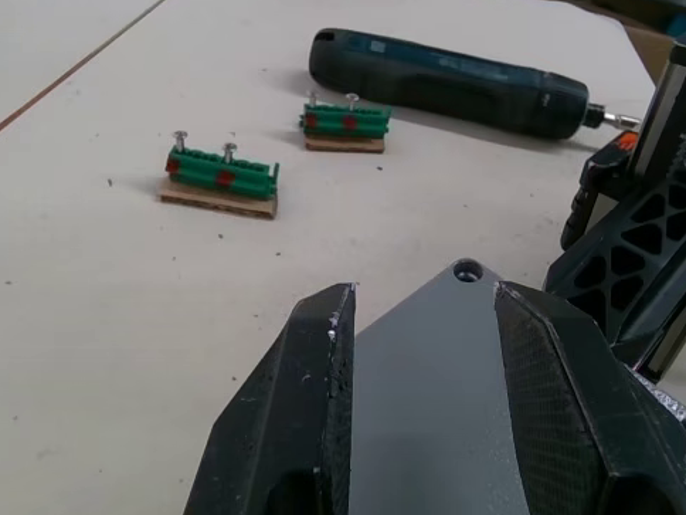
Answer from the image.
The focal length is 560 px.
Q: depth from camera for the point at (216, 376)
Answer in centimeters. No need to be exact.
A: Looks like 18 cm.
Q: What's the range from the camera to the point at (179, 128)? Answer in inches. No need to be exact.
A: About 11 in from the camera.
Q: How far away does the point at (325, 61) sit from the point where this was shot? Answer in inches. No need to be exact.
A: 13 in, roughly.
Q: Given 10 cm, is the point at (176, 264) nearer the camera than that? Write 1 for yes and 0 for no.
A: 0
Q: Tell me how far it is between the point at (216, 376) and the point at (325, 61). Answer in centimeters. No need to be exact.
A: Approximately 21 cm.
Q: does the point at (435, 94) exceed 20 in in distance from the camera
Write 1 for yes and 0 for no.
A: 0
